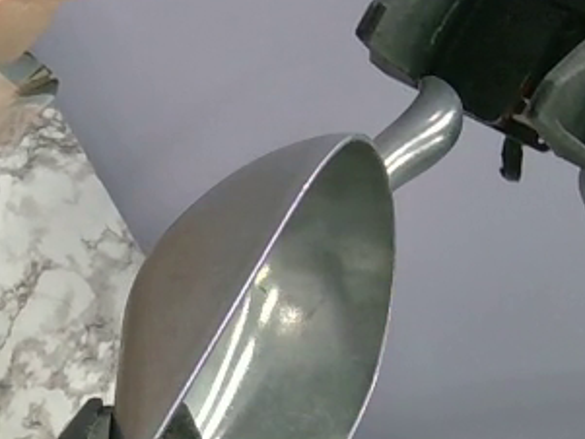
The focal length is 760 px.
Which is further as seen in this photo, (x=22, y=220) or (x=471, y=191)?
(x=471, y=191)

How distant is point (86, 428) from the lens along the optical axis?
0.12m

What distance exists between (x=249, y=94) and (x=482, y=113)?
1.584ft

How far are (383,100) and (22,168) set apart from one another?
0.34 meters

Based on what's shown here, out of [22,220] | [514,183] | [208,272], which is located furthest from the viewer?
[514,183]

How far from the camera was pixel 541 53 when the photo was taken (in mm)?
301

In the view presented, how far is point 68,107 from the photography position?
79.3 cm

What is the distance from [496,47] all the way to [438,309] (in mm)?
531

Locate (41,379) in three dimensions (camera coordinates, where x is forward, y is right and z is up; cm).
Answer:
(56.2, -19.4, -12.3)

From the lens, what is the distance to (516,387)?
0.82m

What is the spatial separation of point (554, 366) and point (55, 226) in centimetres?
51.5

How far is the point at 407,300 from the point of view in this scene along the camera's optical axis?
2.653ft

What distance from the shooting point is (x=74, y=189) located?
71.7cm

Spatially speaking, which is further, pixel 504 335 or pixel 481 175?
pixel 504 335

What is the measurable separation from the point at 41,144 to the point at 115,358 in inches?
8.32

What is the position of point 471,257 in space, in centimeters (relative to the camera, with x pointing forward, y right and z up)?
(78.3, 17.2, -4.0)

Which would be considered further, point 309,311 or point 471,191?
point 471,191

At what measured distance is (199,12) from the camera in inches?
29.33

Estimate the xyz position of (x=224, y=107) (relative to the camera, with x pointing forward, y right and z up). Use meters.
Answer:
(0.772, -0.069, 0.109)

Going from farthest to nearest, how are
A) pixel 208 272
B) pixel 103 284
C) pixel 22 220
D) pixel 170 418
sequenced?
1. pixel 103 284
2. pixel 22 220
3. pixel 208 272
4. pixel 170 418

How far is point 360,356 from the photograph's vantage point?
212mm

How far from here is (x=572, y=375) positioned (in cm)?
80.5

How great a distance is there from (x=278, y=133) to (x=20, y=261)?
29.2cm
